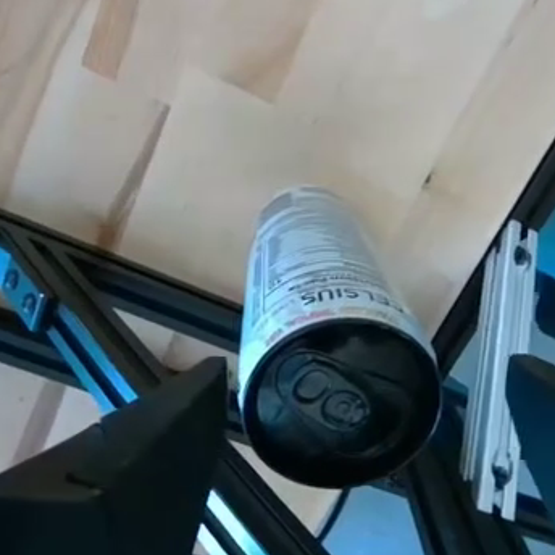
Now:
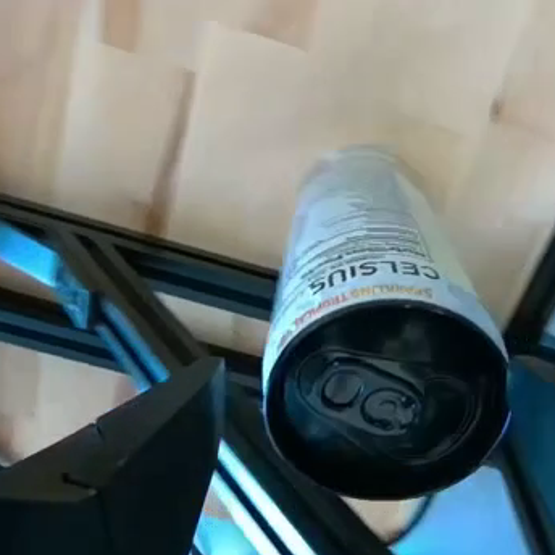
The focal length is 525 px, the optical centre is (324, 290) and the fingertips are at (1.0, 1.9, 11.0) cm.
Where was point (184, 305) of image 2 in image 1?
[130, 319]
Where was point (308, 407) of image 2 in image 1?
[280, 398]
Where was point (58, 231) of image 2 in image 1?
[12, 233]
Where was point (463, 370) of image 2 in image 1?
[407, 383]
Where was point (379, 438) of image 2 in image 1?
[332, 432]
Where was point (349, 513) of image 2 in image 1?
[288, 514]
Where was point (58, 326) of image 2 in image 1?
out of view
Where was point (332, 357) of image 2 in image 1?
[309, 358]
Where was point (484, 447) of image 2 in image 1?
[410, 446]
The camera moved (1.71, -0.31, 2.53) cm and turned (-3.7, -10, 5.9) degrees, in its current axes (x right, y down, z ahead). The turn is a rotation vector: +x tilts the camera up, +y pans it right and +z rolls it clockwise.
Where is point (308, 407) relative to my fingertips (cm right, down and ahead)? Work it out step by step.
In image 1: (280, 398)
Lens distortion: small
Corrected for the turn = (280, 398) rotated by (3.7, 10, -5.9) degrees = (381, 362)
Parallax in x = 381 − 308 = 73 px
Pixels from centre = 381 − 324 = 57 px
Depth = (focal length × move right − pixels from centre × move ahead) / parallax = (525 × 1.71 − 57 × 2.53) / 73 = (897.75 − 144.21) / 73 = 753.54 / 73 = 10.3 cm
Right of the camera = (x − centre x) × depth / focal length = (308 − 324) × 10.3 / 525 = -0.3 cm
Down from the camera = (y − centre y) × depth / focal length = (407 − 290) × 10.3 / 525 = 2.3 cm
Offset = (right, down, depth) − fingertips = (-0.3, 2.3, 10.3) − (1.0, 1.9, 11.0) = (-1.3, 0.4, -0.7) cm
Between the fingers? yes
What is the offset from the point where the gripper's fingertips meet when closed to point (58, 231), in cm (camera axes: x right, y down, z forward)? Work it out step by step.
In image 1: (12, 233)
Lens distortion: small
Corrected for the turn = (12, 233) rotated by (3.7, 10, -5.9) degrees = (118, 230)
Parallax in x = 118 − 58 = 60 px
Pixels from centre = 118 − 324 = -206 px
Depth = (focal length × move right − pixels from centre × move ahead) / parallax = (525 × 1.71 − (-206) × 2.53) / 60 = (897.75 − (-521.18)) / 60 = 1418.93 / 60 = 23.6 cm
Right of the camera = (x − centre x) × depth / focal length = (58 − 324) × 23.6 / 525 = -12.0 cm
Down from the camera = (y − centre y) × depth / focal length = (231 − 290) × 23.6 / 525 = -2.7 cm
Offset = (right, down, depth) − fingertips = (-12.0, -2.7, 23.6) − (1.0, 1.9, 11.0) = (-13.0, -4.6, 12.6) cm
Between the fingers? no
